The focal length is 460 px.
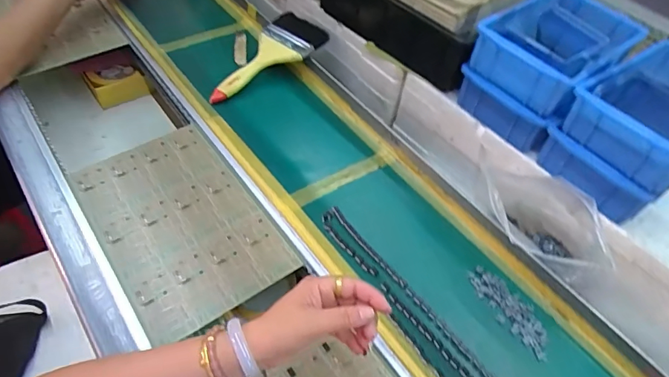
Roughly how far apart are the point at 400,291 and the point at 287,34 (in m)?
0.468

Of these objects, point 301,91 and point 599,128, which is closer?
point 599,128

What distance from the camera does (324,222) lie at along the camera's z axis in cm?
57.1

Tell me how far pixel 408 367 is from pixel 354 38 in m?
0.503

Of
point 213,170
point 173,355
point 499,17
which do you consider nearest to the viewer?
point 173,355

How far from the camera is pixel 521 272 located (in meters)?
0.552

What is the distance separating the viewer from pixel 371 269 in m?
0.535

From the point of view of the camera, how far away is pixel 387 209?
1.966 ft

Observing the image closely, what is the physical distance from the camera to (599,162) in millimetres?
502

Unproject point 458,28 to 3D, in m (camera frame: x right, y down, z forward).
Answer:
(0.155, -0.199, 0.577)

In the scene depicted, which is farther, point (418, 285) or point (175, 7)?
point (175, 7)

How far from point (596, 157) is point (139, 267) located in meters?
0.529

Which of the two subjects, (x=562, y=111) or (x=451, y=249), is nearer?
(x=562, y=111)

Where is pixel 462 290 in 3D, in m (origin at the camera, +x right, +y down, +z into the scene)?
(0.148, 0.118, 0.535)

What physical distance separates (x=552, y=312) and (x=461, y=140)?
0.250 m

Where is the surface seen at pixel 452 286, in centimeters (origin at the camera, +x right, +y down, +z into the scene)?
(13.7, 11.4, 53.8)

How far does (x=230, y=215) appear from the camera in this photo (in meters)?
0.593

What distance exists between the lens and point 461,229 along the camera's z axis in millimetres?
589

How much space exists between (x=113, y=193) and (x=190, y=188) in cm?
9.8

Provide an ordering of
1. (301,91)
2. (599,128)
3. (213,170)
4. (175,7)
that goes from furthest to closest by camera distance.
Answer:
(175,7), (301,91), (213,170), (599,128)

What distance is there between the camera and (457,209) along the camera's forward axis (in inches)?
23.80

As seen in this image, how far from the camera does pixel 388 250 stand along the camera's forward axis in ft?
1.824

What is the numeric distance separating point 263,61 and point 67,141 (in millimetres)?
382
